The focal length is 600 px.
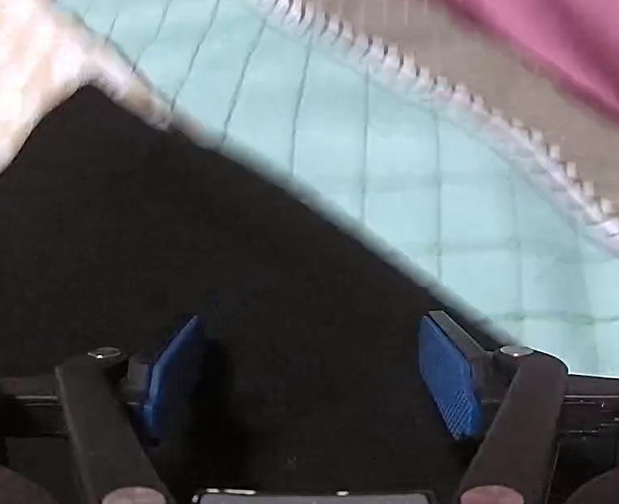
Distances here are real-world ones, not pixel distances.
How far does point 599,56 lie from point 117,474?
702 mm

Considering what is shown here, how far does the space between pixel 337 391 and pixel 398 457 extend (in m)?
0.03

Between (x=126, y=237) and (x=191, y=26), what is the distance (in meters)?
0.14

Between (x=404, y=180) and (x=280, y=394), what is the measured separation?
3.80 inches

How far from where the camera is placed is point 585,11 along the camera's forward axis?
60.5 cm

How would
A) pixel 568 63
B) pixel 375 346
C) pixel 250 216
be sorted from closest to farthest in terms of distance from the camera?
pixel 375 346, pixel 250 216, pixel 568 63

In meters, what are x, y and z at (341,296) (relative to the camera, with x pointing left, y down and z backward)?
(-0.010, 0.014, -0.196)

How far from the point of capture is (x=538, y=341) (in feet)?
0.63

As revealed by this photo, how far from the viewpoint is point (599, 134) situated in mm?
257

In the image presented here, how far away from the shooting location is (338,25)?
0.30 meters

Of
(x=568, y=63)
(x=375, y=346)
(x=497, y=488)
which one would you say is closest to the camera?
(x=497, y=488)

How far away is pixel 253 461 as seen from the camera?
15.6cm

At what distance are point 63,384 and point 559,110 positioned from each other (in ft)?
0.83

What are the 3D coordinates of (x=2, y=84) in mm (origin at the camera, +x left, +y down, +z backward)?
(157, -81, -276)

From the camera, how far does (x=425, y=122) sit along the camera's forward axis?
24.5 centimetres

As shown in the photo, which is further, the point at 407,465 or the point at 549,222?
the point at 549,222

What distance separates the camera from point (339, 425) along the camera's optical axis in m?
0.17

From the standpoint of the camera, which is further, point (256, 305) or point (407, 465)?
point (256, 305)

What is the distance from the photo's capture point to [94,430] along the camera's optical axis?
0.08 meters

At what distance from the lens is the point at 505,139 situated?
24.2cm

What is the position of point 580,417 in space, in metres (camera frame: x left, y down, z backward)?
(-0.041, 0.026, -0.085)

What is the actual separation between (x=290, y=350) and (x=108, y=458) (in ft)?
0.39

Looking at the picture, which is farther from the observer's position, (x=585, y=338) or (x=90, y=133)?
(x=90, y=133)
